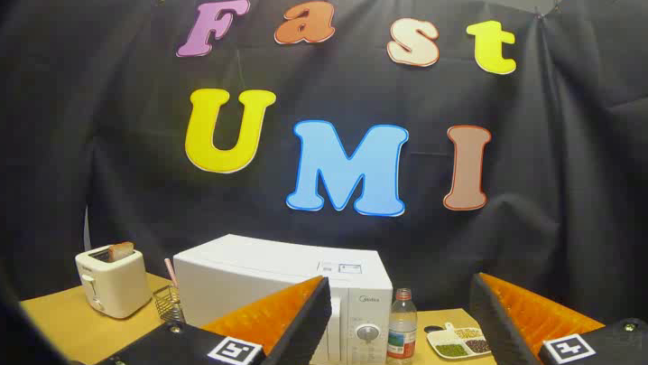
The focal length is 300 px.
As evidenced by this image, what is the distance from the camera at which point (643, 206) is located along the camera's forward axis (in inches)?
14.51

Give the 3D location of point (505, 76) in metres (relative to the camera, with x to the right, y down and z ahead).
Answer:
(0.580, -0.404, 0.778)

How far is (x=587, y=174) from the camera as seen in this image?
555mm

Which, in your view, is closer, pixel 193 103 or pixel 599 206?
pixel 599 206

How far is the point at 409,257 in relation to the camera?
0.82m

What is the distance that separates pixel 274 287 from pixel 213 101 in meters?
0.74

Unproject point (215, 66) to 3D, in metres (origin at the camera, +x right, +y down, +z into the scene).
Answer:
(-0.418, -0.453, 0.944)

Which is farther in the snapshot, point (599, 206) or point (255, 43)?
point (255, 43)

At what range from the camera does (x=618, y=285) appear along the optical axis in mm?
400

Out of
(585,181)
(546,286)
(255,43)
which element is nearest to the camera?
(585,181)

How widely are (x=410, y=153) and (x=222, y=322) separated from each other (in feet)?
2.62

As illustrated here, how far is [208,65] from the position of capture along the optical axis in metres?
0.95

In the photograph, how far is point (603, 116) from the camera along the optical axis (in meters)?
0.50

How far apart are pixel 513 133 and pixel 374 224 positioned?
1.756ft

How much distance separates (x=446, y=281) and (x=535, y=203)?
1.260 feet

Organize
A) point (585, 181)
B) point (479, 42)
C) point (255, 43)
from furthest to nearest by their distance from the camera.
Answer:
point (255, 43) → point (479, 42) → point (585, 181)

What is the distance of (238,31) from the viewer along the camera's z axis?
0.95 metres

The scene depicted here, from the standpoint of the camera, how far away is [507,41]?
0.79 metres

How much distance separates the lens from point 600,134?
0.52 m

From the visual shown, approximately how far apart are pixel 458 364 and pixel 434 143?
688mm

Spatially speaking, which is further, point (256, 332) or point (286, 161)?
point (286, 161)

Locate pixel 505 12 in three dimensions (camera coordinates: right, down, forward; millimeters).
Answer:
(659, -770, 805)

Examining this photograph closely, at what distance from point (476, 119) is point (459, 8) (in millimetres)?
536
